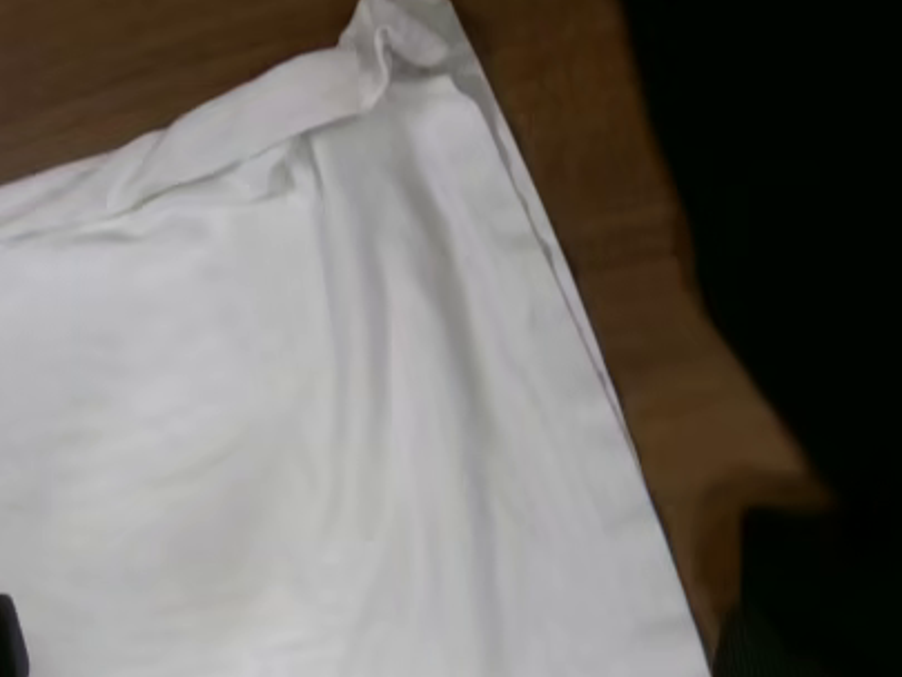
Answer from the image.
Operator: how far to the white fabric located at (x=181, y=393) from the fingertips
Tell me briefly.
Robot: I'd put it at 26.2 cm.
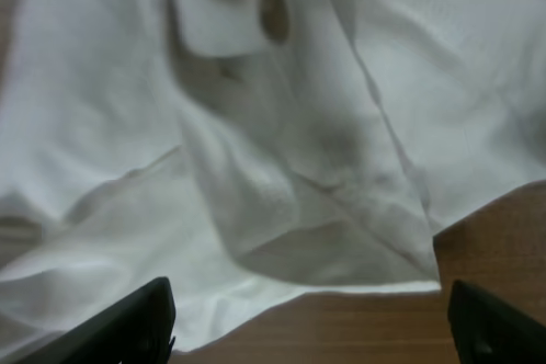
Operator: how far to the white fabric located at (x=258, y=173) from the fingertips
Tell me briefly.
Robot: I'd put it at 6.3 cm.
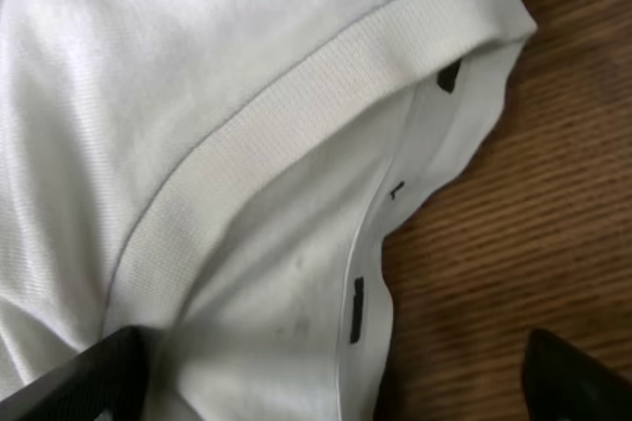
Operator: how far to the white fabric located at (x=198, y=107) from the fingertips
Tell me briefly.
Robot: I'd put it at 5.5 cm.
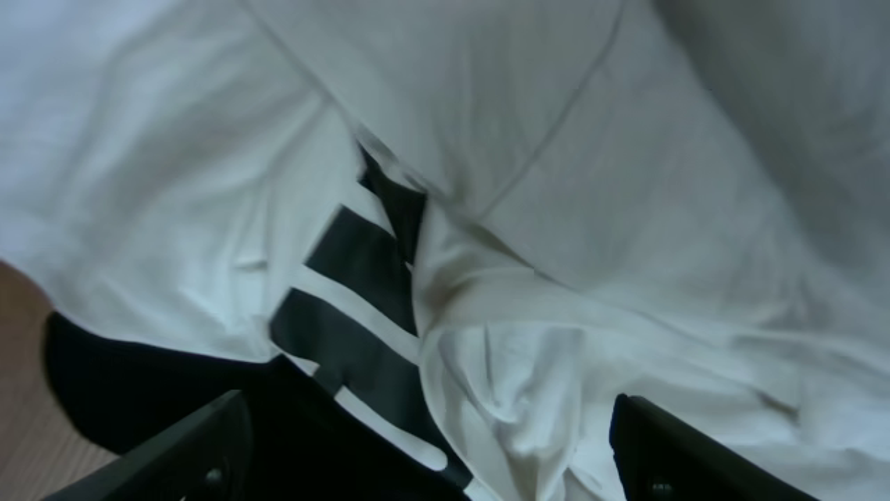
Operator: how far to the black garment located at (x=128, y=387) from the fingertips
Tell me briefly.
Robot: I'd put it at 13.3 cm.
